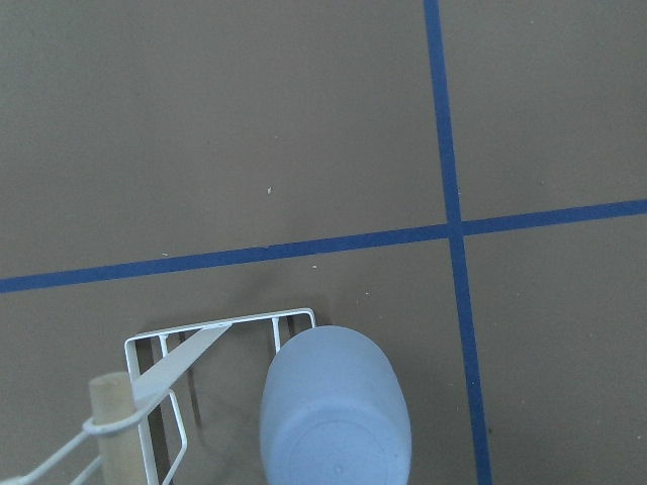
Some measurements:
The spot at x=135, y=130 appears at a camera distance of 13 inches.
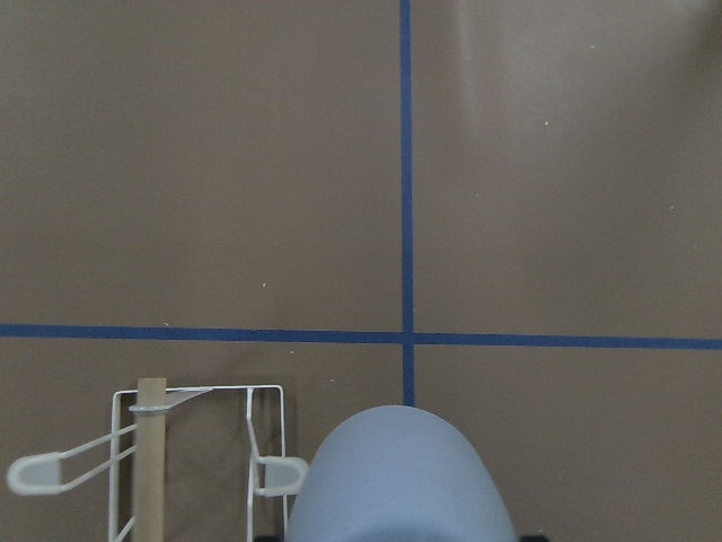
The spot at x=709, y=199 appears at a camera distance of 21 inches.
